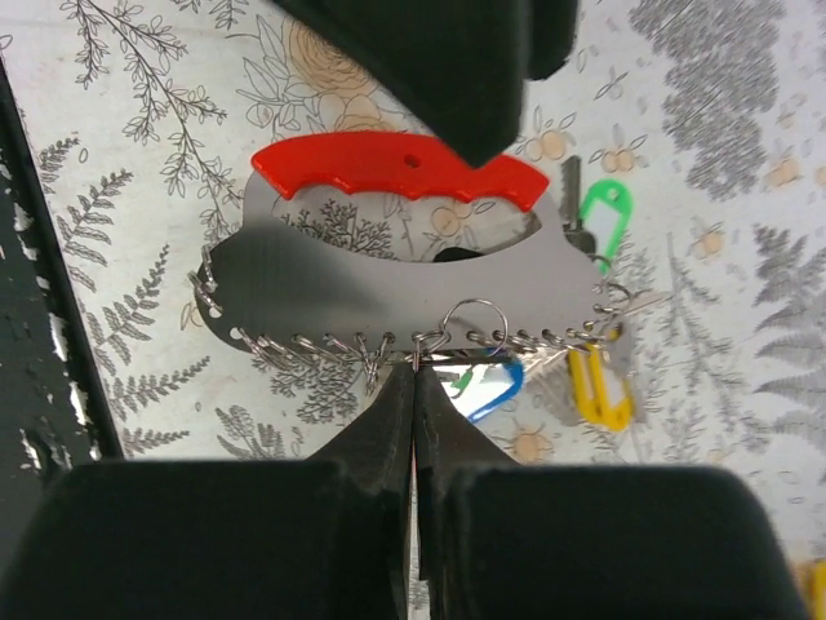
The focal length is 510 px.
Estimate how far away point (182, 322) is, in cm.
18.2
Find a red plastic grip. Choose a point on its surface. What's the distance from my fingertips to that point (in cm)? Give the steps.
Where the fingertips would meet: at (415, 379), depth ≈ 14.9 cm
Red plastic grip: at (414, 167), depth ≈ 19.6 cm
Forward = object depth − fingertip depth = 19.6 − 14.9 = 4.7 cm
Right of the fingertips ≈ 0.0 cm
Down from the fingertips ≈ -7.6 cm
Total distance = √(forward² + right² + down²) = √(4.7² + 0.0² + (-7.6)²) = 8.9 cm
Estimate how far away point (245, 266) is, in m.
0.163
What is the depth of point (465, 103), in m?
0.082
